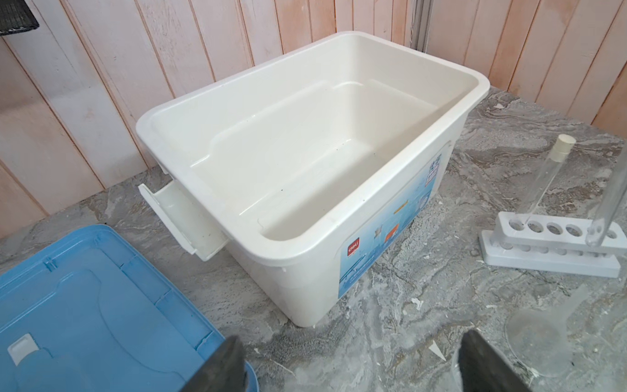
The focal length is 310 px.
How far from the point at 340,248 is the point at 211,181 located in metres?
0.201

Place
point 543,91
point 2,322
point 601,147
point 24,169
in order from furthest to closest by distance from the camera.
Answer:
point 543,91 > point 601,147 > point 24,169 > point 2,322

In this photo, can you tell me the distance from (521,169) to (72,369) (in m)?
0.620

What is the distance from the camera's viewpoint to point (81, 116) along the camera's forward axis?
45.5cm

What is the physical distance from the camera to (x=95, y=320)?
14.65 inches

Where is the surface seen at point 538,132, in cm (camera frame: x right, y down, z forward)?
(42.5, -11.2, 52.9)

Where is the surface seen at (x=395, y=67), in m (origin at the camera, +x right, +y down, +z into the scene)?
(0.116, -0.171, 0.416)

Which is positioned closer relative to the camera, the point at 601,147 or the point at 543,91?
the point at 601,147

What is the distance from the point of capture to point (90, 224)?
0.473m

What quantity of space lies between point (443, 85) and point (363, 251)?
0.738 feet

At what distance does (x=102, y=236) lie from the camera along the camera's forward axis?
446 mm

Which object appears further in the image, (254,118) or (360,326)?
(254,118)

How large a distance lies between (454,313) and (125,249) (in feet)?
1.330

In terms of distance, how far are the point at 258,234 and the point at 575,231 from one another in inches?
14.56

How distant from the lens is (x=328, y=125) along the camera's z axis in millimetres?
501

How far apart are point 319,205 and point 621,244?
36.9 centimetres

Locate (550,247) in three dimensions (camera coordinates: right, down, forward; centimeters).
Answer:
(27.4, 5.6, 32.9)

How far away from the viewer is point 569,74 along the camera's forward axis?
0.579 m

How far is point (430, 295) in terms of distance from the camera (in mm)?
353

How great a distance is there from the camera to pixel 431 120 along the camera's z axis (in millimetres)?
404

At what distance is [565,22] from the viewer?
0.543 metres

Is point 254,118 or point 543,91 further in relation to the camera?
point 543,91

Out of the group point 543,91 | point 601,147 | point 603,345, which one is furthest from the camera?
point 543,91
